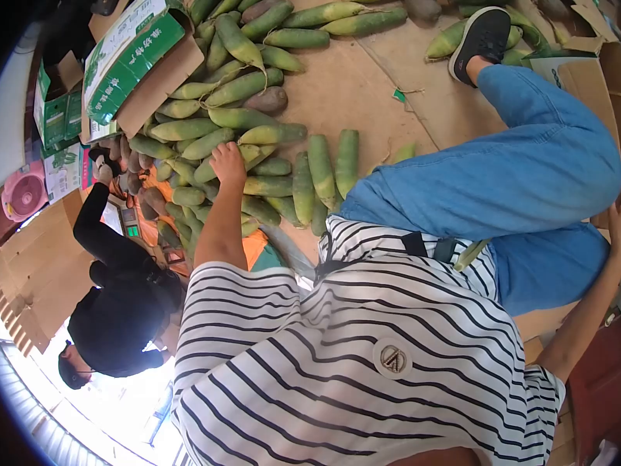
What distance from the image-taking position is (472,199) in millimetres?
222

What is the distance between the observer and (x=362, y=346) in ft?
0.488

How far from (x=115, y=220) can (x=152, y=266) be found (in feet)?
1.825

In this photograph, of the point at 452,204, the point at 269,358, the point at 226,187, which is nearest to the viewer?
the point at 269,358

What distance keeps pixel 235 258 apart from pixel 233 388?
220mm

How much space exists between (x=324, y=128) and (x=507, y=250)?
0.532m

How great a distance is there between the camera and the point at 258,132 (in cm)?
55.5

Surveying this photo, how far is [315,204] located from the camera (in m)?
0.665

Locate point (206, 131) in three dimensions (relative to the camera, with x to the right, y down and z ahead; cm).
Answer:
(-28.9, -27.3, 56.8)

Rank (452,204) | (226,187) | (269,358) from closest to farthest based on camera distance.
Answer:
(269,358) < (452,204) < (226,187)

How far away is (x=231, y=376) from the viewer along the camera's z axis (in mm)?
132

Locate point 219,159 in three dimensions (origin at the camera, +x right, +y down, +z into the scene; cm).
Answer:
(-21.7, -17.0, 51.6)

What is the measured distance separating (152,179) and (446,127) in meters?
1.132

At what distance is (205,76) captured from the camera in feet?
1.642

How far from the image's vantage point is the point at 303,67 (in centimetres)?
52.0

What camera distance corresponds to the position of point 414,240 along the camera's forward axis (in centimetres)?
26.4

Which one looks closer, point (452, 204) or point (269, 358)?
point (269, 358)

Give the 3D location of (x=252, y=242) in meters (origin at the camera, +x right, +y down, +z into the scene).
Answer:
(-0.218, 0.035, 0.884)

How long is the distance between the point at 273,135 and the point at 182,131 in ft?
0.889

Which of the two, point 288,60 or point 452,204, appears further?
point 288,60

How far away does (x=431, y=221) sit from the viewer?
0.882 ft

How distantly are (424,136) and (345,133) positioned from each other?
211 mm

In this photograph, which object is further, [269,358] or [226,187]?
[226,187]
